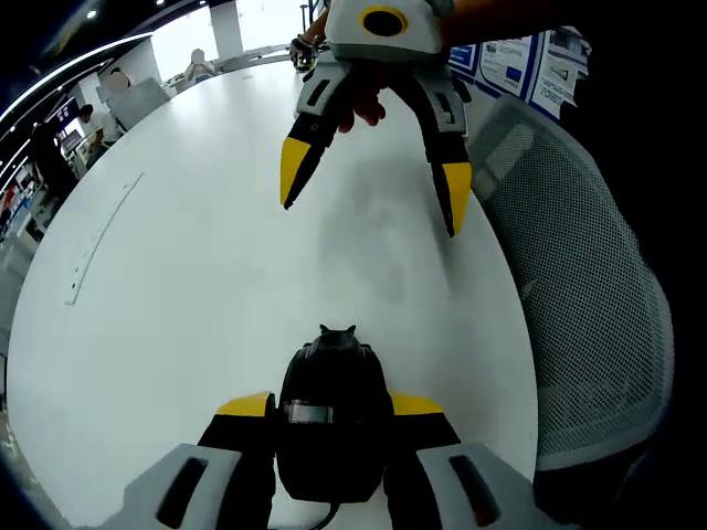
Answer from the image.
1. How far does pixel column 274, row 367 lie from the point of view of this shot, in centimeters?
It's 16.3 cm away.
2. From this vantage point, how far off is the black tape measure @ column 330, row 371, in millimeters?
I'd estimate 92 mm.
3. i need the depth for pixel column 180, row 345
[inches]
Maybe 6.7 in.
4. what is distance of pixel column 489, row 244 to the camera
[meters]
Estimated at 0.210 m.
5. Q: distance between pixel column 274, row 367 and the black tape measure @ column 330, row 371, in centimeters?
Looks like 8.9 cm.
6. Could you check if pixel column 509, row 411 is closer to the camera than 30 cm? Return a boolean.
True
